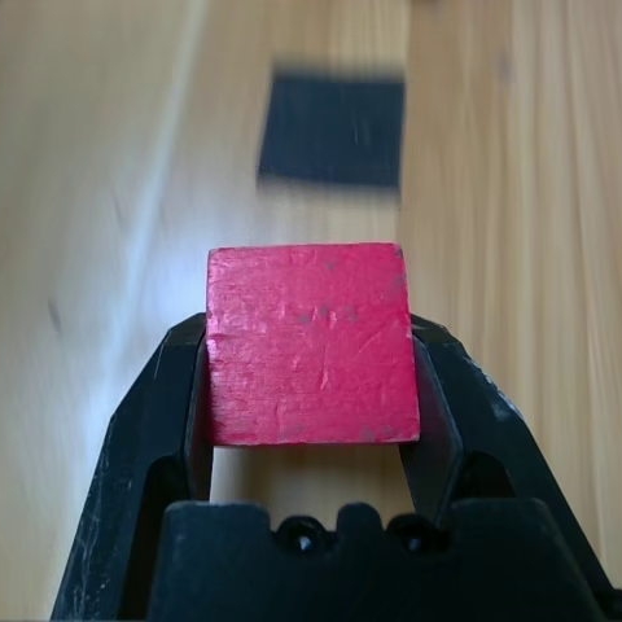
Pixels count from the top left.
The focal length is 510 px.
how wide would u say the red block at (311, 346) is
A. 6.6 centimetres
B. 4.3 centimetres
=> B
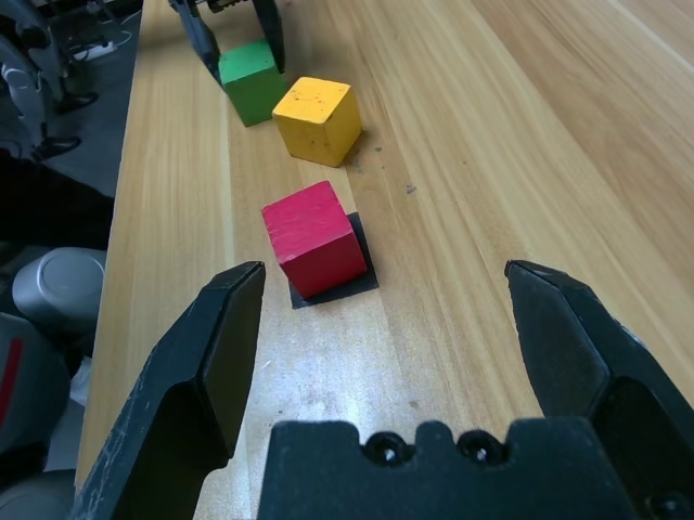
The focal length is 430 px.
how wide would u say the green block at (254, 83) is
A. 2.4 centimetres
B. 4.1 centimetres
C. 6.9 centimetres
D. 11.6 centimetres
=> B
